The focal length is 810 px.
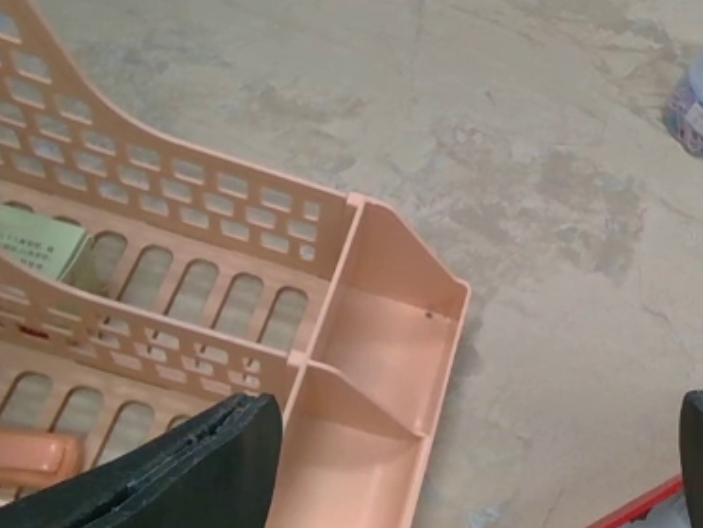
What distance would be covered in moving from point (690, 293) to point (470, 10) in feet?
0.806

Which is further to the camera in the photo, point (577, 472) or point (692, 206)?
point (692, 206)

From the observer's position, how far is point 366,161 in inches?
19.11

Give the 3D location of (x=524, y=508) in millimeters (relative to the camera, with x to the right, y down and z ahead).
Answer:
(87, 123, 397)

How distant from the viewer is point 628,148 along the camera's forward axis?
1.683ft

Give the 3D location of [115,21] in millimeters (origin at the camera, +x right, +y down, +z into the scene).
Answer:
(-134, -143, 515)

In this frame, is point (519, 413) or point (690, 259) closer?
point (519, 413)

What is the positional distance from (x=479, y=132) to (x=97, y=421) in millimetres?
270

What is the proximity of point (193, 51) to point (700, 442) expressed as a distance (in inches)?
17.39

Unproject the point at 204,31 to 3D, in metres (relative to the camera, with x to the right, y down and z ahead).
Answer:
(-0.085, -0.141, 0.519)

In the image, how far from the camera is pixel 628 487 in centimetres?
40.5

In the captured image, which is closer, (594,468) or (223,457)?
(223,457)

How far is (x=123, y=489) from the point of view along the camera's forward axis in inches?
4.00

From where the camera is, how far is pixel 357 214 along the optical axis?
1.199 feet

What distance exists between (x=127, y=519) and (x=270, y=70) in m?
0.439

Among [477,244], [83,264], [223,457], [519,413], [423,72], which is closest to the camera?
[223,457]

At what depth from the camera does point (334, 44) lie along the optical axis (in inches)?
20.67

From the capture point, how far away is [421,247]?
38.9 cm

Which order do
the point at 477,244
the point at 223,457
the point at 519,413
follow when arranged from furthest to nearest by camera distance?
the point at 477,244 → the point at 519,413 → the point at 223,457

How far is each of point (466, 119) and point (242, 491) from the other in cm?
40.8

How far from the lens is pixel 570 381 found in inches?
16.95

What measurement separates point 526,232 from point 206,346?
212 mm

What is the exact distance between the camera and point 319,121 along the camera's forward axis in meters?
0.496
